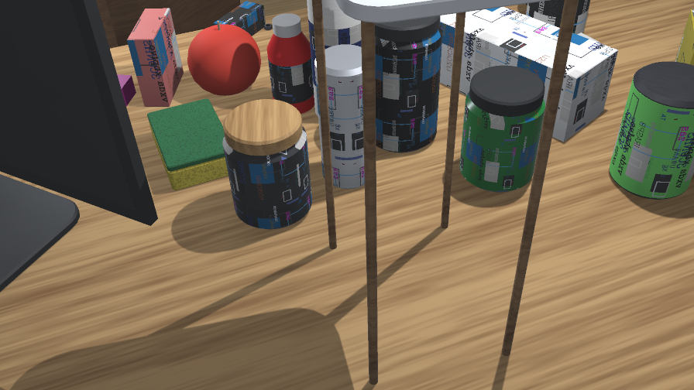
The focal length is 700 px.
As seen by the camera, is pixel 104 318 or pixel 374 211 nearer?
pixel 374 211

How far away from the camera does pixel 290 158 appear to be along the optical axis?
0.602 m

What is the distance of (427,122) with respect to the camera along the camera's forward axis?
713 mm

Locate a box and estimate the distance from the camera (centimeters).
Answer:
[156, 56], 77.0 centimeters

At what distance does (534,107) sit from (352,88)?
16.1 cm

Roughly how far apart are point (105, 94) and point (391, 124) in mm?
352

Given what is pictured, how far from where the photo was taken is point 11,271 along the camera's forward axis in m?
0.609

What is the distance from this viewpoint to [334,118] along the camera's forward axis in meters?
0.634

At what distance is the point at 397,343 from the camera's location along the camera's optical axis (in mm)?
549

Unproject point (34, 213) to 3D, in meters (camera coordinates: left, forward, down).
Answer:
(0.295, 0.665, 0.017)

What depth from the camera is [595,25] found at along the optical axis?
0.927 metres

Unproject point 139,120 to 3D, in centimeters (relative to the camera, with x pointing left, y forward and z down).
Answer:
(23.4, 79.5, -8.4)

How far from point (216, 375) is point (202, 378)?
10mm

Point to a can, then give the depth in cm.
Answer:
(657,132), 61.7 cm

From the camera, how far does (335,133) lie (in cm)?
64.5

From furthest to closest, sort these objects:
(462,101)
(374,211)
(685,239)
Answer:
(462,101) → (685,239) → (374,211)

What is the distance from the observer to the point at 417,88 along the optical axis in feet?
2.222

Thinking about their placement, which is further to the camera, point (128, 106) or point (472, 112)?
point (128, 106)

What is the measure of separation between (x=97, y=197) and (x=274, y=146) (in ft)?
0.527

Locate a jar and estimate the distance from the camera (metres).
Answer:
(267,163), 0.594 metres
